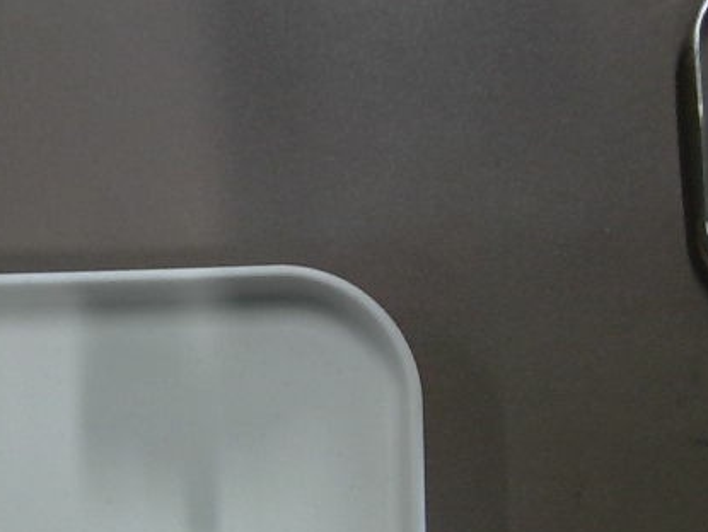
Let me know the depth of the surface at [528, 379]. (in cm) 20.4cm
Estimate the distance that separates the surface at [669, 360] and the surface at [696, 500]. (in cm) 3.6cm
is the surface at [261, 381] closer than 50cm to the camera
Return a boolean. true
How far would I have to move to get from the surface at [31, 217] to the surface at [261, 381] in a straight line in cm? 7.8cm
